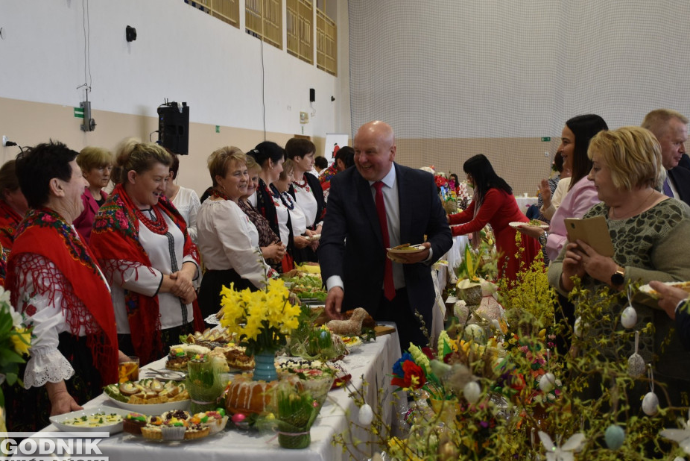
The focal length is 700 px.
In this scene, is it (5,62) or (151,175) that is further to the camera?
(5,62)

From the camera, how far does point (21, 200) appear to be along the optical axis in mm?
3433

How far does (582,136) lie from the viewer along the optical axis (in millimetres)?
3199

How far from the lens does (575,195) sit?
3.04m

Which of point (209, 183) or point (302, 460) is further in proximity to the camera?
point (209, 183)

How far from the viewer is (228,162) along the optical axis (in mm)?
3854

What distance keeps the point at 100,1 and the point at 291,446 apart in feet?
17.7

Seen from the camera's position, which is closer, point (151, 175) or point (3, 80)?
point (151, 175)

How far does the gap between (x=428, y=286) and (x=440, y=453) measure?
208 centimetres

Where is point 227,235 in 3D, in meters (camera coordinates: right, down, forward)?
(-0.63, 0.03, 3.75)

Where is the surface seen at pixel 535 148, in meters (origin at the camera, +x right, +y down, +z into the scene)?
(1.37, -0.59, 5.03)

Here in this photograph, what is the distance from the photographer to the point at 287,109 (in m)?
12.0

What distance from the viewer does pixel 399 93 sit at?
3484 mm

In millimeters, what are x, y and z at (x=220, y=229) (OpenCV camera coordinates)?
(-669, -6, 3749)

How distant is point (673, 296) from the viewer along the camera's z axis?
1.70 meters

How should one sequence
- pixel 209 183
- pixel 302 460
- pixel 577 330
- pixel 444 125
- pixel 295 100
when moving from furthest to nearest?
pixel 295 100, pixel 209 183, pixel 444 125, pixel 302 460, pixel 577 330

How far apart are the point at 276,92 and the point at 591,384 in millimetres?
9742

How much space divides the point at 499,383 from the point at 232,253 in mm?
2525

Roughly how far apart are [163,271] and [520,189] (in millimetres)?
8550

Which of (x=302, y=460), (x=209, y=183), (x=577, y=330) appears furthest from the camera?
(x=209, y=183)

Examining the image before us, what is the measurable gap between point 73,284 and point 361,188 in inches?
57.9

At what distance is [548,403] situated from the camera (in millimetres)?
1269

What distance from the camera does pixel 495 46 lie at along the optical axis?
146 inches
